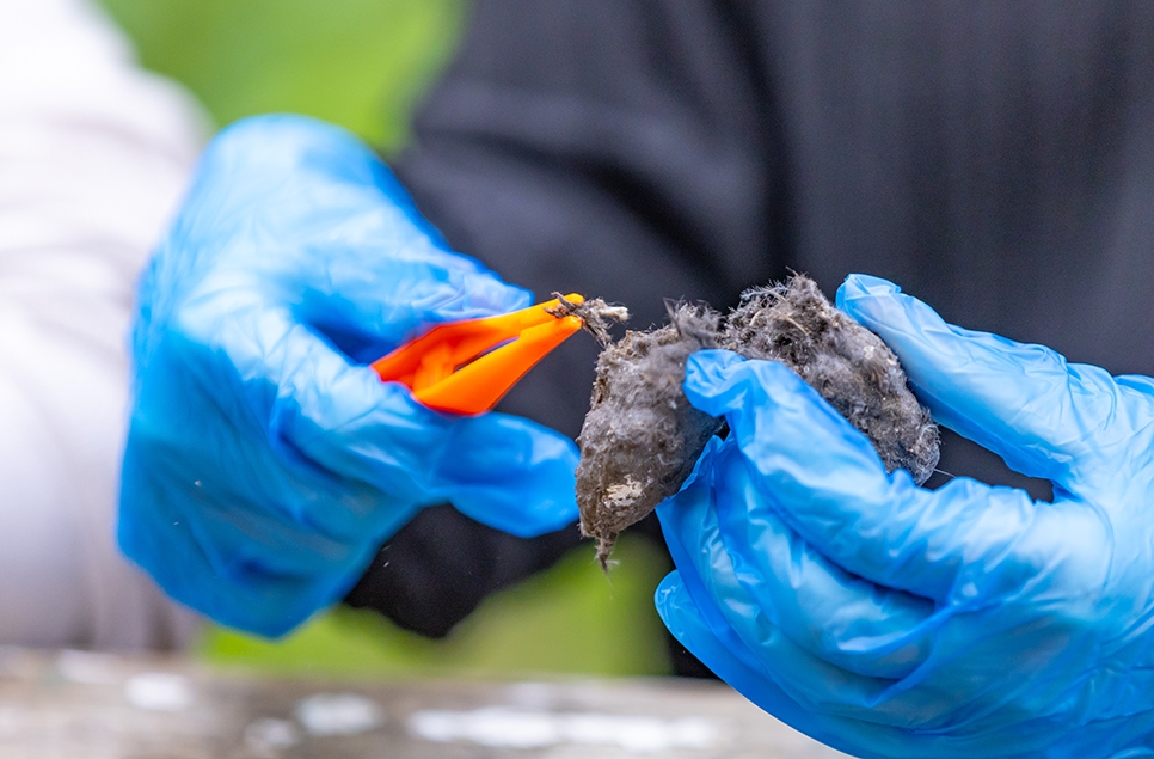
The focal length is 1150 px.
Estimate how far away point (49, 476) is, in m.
0.334
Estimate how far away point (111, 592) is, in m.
0.354
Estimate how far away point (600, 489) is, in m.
0.197
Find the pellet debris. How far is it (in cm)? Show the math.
Location: (677, 433)
Edge pixels: (577, 440), (892, 354)
Span in the image = sqrt((892 - 577)^2 + (440 - 354)^2) = 327 px
Actual span: about 5.7 cm
Depth = focal length * actual span / span in the image = 1150 * 5.7 / 327 = 20.0 cm
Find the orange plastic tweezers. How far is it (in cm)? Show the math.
Location: (477, 357)
Edge pixels: (384, 379), (579, 319)
Span in the image = sqrt((579 - 384)^2 + (379 - 319)^2) = 204 px
Actual span: about 4.1 cm
Depth = focal length * actual span / span in the image = 1150 * 4.1 / 204 = 23.1 cm
